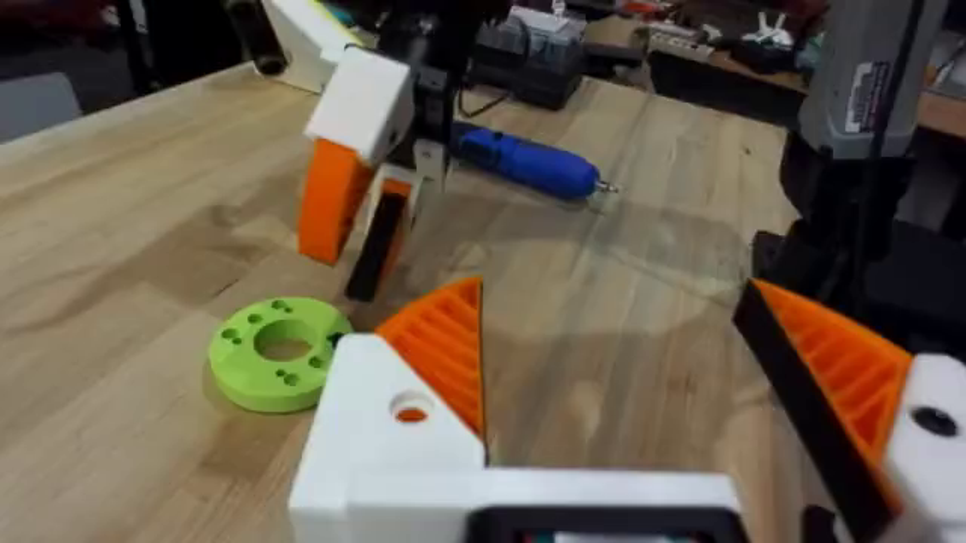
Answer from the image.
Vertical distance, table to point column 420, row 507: 189mm.
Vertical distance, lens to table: 282mm.
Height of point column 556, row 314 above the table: 0mm.
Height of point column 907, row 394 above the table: 219mm.
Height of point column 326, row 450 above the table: 181mm.
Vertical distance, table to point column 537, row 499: 195mm.
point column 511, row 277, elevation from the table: 0mm.
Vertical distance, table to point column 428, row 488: 190mm.
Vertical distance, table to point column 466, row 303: 173mm.
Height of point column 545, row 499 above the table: 195mm.
